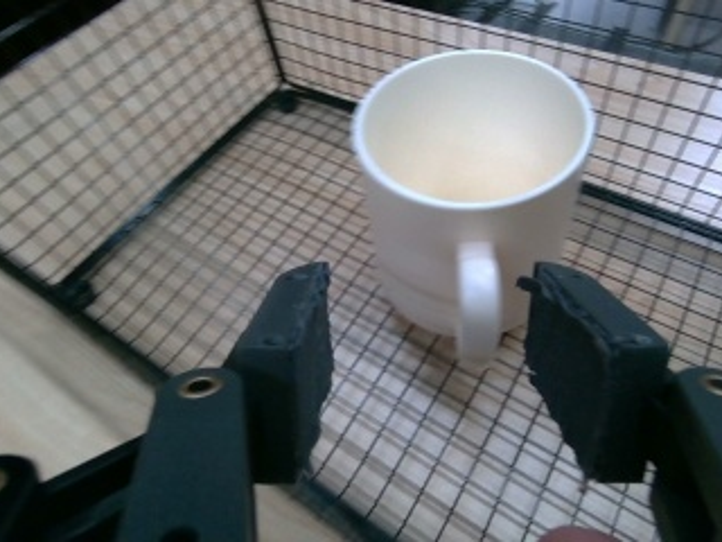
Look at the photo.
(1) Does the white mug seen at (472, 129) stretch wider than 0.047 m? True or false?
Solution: true
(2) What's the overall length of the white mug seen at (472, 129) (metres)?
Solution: I make the white mug seen at (472, 129) about 0.109 m.
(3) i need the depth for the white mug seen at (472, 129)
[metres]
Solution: About 0.205 m from the camera.
